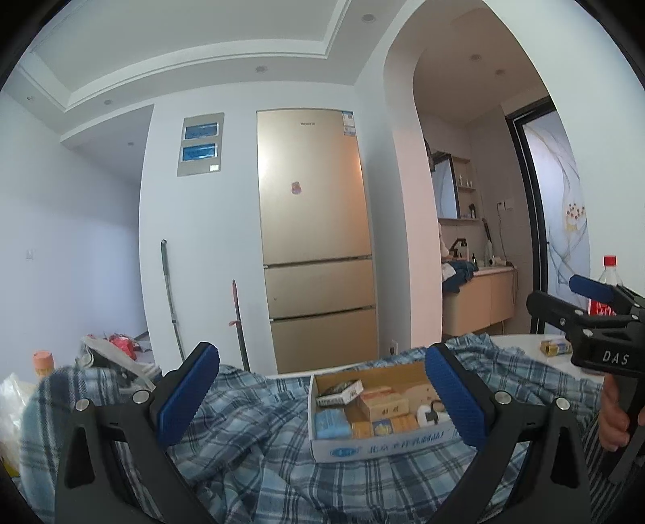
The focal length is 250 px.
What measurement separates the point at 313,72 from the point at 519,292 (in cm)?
250.3

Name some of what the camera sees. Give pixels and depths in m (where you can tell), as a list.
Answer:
- small yellow packet (554, 346)
- open cardboard box (379, 445): 0.224 m
- red drink bottle (609, 274)
- gold fridge (315, 242): 1.150 m
- crumpled blue-and-white checked cloth (250, 435): 0.255 m
- white table (520, 342)

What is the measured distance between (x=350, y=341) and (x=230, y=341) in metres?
0.86

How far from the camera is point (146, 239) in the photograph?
1.42 m

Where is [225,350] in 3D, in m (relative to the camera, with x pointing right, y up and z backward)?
(-0.668, -0.539, -1.559)

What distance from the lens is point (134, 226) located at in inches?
109.20

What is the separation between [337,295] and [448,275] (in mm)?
755

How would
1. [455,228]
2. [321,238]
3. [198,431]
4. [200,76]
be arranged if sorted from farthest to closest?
[455,228] → [200,76] → [321,238] → [198,431]

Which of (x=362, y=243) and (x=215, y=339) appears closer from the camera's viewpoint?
(x=362, y=243)

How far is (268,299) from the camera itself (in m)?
1.12

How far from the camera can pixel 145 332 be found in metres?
2.79

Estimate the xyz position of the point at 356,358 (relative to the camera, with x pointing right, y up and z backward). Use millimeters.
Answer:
(174, -441, -1202)

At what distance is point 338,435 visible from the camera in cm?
23.9

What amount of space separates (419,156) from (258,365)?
174.8 centimetres

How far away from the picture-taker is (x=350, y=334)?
3.915 feet

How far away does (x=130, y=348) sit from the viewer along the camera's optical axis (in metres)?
2.13

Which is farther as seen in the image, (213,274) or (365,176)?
(365,176)

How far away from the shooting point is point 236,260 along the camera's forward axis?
5.140 ft
